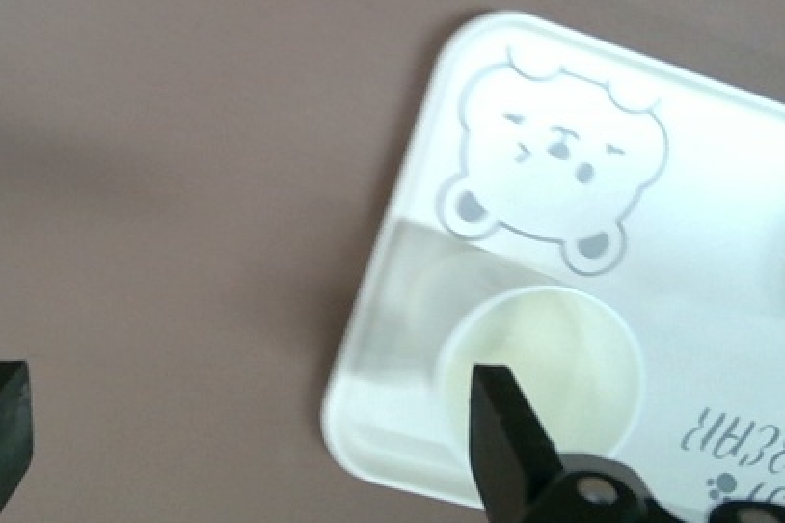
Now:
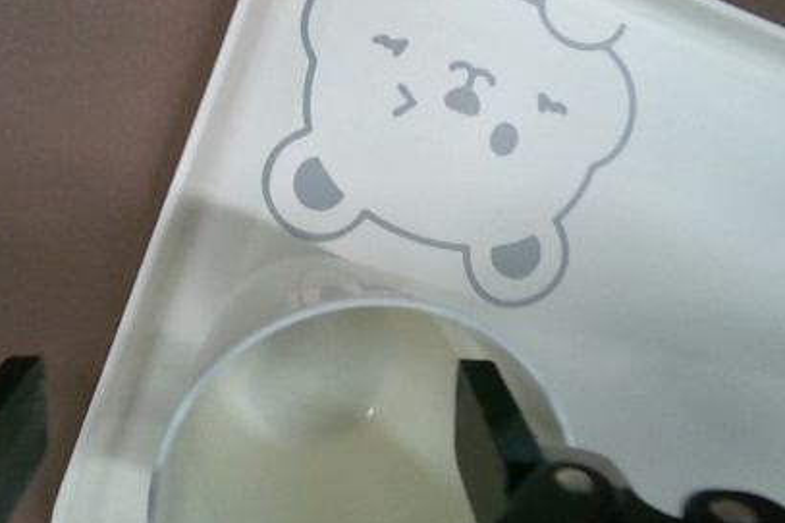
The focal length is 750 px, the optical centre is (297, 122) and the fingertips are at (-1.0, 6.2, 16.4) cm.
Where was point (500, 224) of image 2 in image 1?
[583, 225]
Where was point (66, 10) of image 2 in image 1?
[317, 107]
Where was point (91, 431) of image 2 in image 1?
[342, 359]
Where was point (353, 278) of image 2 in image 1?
[495, 263]
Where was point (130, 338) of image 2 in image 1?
[363, 306]
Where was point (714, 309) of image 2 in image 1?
[720, 272]
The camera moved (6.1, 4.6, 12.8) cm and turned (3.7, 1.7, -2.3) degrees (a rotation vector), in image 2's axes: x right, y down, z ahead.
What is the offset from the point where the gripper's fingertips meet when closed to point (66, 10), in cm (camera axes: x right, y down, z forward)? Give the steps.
Match in image 1: (317, 107)
Lens distortion: small
With the camera's turn undone = (317, 107) rotated by (-3.7, -1.7, 2.3) degrees = (294, 156)
Parallax in x = 294 - 66 = 228 px
Pixels from centre = 294 - 297 = -3 px
Depth = (focal length * move right - pixels from centre * move ahead) / parallax = (750 * 6.1 - (-3) * 12.8) / 228 = (4575 - (-38.4)) / 228 = 4613.4 / 228 = 20.2 cm
Right of the camera = (x - centre x) * depth / focal length = (66 - 297) * 20.2 / 750 = -6.2 cm
Down from the camera = (y - centre y) * depth / focal length = (10 - 122) * 20.2 / 750 = -3.0 cm
From the fingertips = (right, down, depth) - fingertips = (-6.2, -3.0, 20.2) - (-1.0, 6.2, 16.4) = (-5.2, -9.2, 3.8) cm
Would closing now pinch that exact spot? no
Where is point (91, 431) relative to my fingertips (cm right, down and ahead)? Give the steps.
Match in image 1: (342, 359)
Lens distortion: small
With the camera's turn undone = (342, 359) rotated by (-3.7, -1.7, 2.3) degrees = (310, 414)
Parallax in x = 310 - 91 = 219 px
Pixels from centre = 310 - 297 = 13 px
Depth = (focal length * move right - pixels from centre * move ahead) / parallax = (750 * 6.1 - 13 * 12.8) / 219 = (4575 - 166.4) / 219 = 4408.6 / 219 = 20.1 cm
Right of the camera = (x - centre x) * depth / focal length = (91 - 297) * 20.1 / 750 = -5.5 cm
Down from the camera = (y - centre y) * depth / focal length = (431 - 122) * 20.1 / 750 = 8.3 cm
From the fingertips = (right, down, depth) - fingertips = (-5.5, 8.3, 20.1) - (-1.0, 6.2, 16.4) = (-4.5, 2.1, 3.7) cm
Would closing now pinch that exact spot? no
